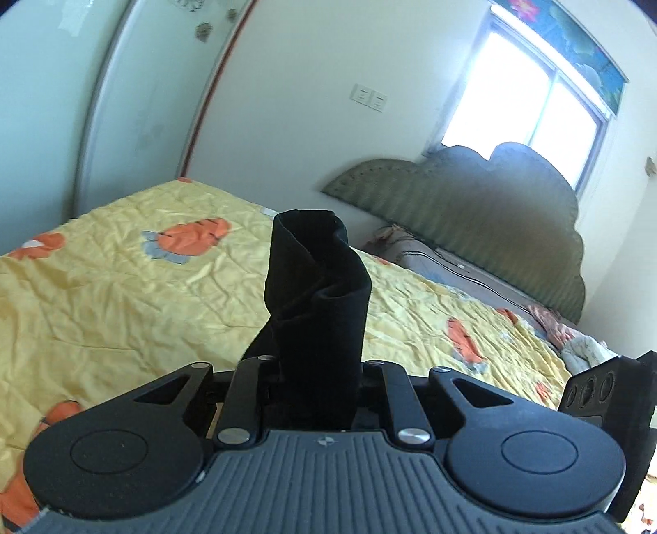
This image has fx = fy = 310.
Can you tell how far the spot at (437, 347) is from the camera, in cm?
About 54 cm.
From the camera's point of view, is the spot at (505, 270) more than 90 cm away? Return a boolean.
true
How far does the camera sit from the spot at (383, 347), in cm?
Looks like 47 cm.
